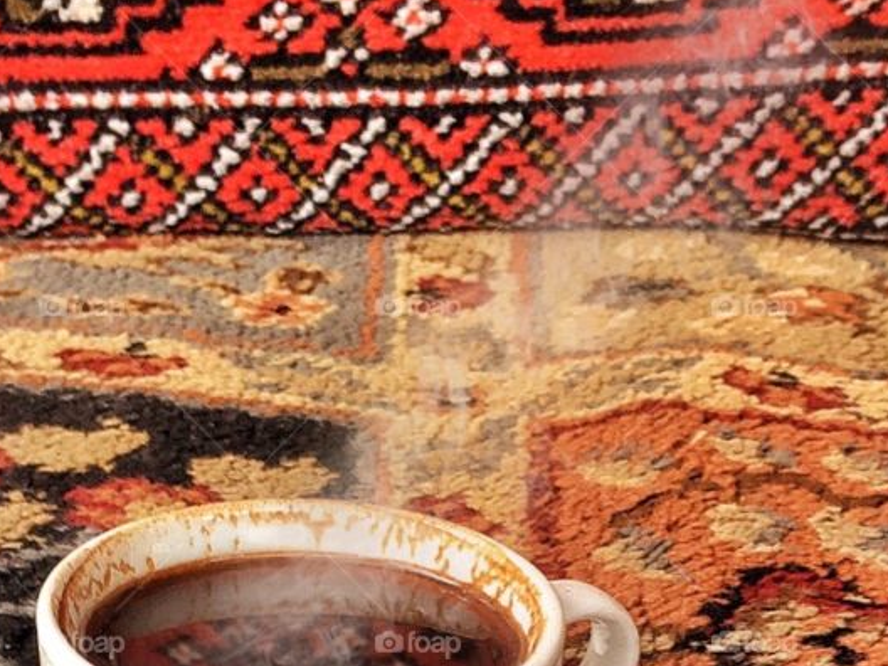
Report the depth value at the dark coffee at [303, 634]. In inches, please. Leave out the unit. 17.8
